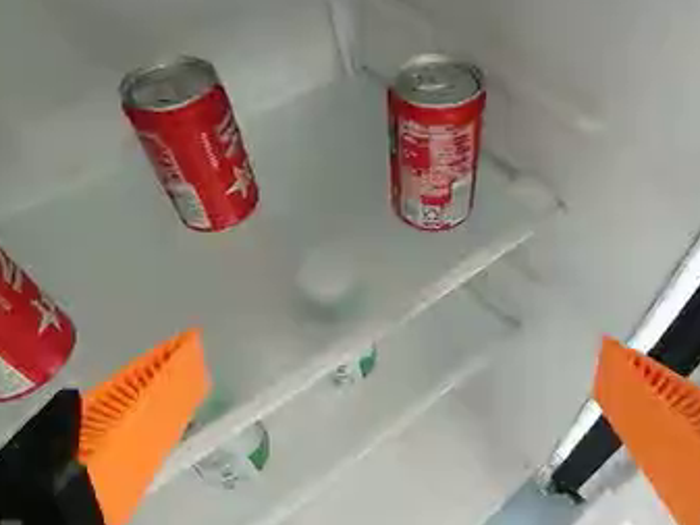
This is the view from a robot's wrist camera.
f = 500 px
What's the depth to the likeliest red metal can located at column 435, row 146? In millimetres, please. approx. 282 millimetres
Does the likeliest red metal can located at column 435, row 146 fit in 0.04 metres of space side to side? no
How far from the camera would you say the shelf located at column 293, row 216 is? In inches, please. approx. 14.1 inches
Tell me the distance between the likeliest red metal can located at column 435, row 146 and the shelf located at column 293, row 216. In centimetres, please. approx. 12.9 centimetres
